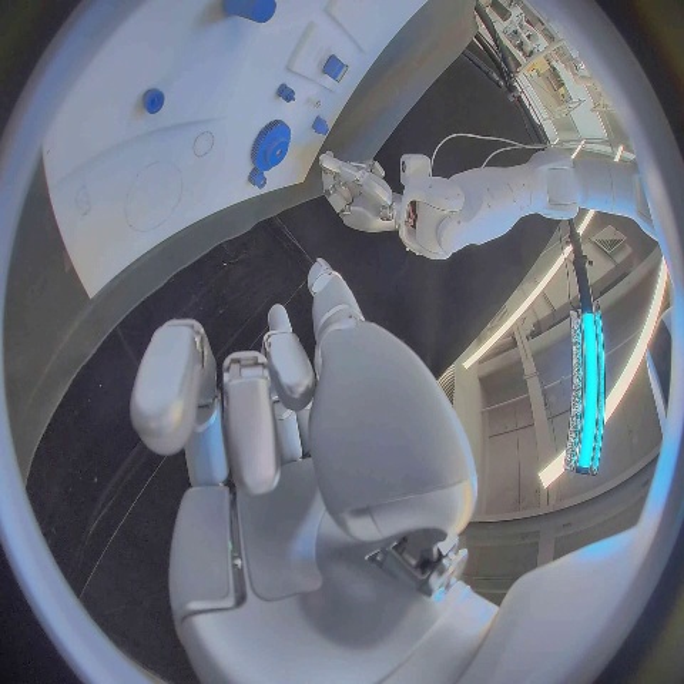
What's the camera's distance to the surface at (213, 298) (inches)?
Estimated at 26.7 in.
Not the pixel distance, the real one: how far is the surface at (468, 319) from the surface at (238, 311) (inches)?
Approximately 51.2 in.
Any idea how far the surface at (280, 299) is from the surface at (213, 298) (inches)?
Roughly 11.5 in.
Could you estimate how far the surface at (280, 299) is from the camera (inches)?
Estimated at 32.8 in.
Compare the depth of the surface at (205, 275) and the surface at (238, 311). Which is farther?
My answer is the surface at (238, 311).
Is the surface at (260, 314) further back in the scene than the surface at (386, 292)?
No.
